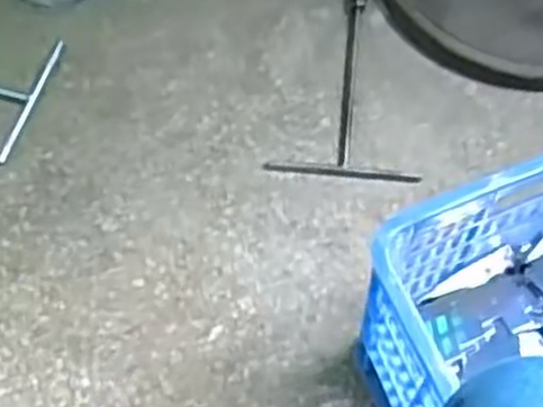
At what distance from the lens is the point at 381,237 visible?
66.9 centimetres

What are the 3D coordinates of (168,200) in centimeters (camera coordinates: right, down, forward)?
(-11.4, -0.3, 94.6)

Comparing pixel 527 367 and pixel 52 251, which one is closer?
pixel 527 367

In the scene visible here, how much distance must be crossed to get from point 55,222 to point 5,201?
6.0 centimetres

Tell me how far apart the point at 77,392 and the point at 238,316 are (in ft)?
0.59

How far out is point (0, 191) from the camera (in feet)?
3.11

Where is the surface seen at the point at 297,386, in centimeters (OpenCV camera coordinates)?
(2.6, 18.6, 86.7)

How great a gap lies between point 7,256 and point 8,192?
0.07m

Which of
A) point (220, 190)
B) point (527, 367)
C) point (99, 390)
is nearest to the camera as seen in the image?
point (527, 367)

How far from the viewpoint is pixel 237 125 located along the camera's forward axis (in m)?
0.98

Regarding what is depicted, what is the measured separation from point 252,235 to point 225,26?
271 mm

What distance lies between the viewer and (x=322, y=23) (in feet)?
3.37

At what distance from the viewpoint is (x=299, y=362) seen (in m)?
0.88

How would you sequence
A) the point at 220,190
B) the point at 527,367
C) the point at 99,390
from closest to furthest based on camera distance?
the point at 527,367 → the point at 99,390 → the point at 220,190

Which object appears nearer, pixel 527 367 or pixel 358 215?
pixel 527 367

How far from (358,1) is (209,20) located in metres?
0.18

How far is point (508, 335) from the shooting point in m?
0.82

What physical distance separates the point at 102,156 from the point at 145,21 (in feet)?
0.60

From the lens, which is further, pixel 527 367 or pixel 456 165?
pixel 456 165

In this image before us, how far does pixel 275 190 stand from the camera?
95.1cm

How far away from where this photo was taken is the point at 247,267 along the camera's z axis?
0.92 metres

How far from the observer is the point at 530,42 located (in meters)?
0.97

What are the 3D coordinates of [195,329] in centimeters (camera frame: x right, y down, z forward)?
(-7.9, 13.1, 88.9)
